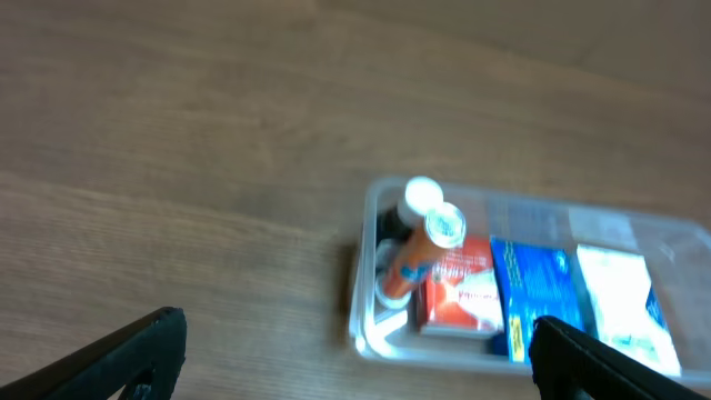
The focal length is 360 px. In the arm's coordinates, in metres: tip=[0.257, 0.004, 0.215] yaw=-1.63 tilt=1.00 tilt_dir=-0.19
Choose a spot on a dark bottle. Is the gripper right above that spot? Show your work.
Dark bottle: pixel (398, 220)
Where the gripper would land: (295, 384)
Error right in the picture ≈ 0.063 m
Error up in the picture ≈ 0.110 m
Picture right, in the arm's axes = (cos(yaw), sin(yaw)) = (cos(-1.63), sin(-1.63)) = (-0.059, -0.998)
Picture up, in the arm's axes = (-sin(yaw), cos(yaw)) = (0.998, -0.059)
Move = error right × picture right + error up × picture up = 0.063 × (-0.059, -0.998) + 0.110 × (0.998, -0.059) = (0.106, -0.069) m
Target = tip + move = (0.257, 0.004) + (0.106, -0.069) = (0.363, -0.065) m
Length of the move = √(0.106² + (-0.069)²) = 0.126 m
Lined up (within 0.02 m)? 0.126 ≥ 0.02, so no
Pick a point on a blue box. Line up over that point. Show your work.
Blue box: pixel (537, 289)
Where the gripper would land: (295, 384)
Error right in the picture ≈ 0.212 m
Error up in the picture ≈ 0.082 m
Picture right, in the arm's axes = (cos(yaw), sin(yaw)) = (cos(-1.63), sin(-1.63)) = (-0.059, -0.998)
Picture up, in the arm's axes = (-sin(yaw), cos(yaw)) = (0.998, -0.059)
Move = error right × picture right + error up × picture up = 0.212 × (-0.059, -0.998) + 0.082 × (0.998, -0.059) = (0.069, -0.216) m
Target = tip + move = (0.257, 0.004) + (0.069, -0.216) = (0.326, -0.212) m
Length of the move = √(0.069² + (-0.216)²) = 0.227 m
Lined up before moving (within 0.02 m)? 0.227 ≥ 0.02, so no
